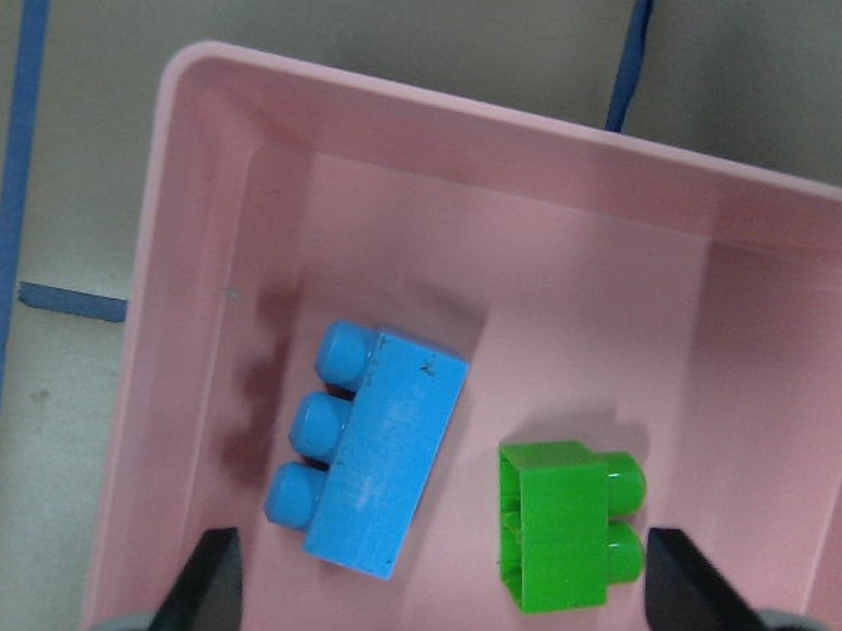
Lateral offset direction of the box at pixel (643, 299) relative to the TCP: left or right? Right, no doubt.
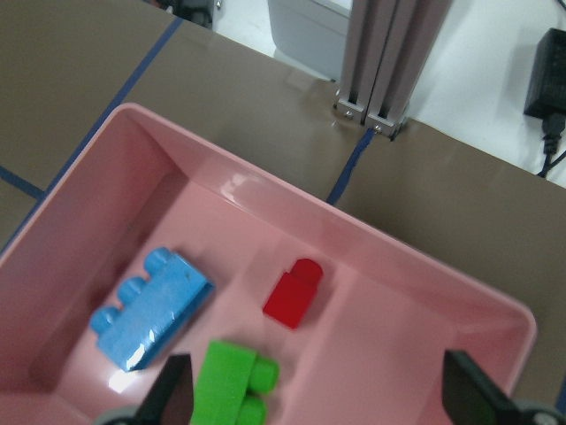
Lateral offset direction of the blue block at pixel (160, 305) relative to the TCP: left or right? Left, no doubt.
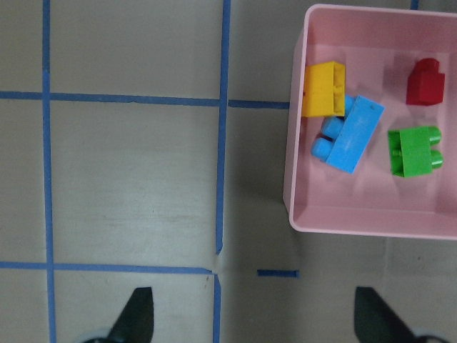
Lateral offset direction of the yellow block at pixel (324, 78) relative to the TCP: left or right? Right, no doubt.
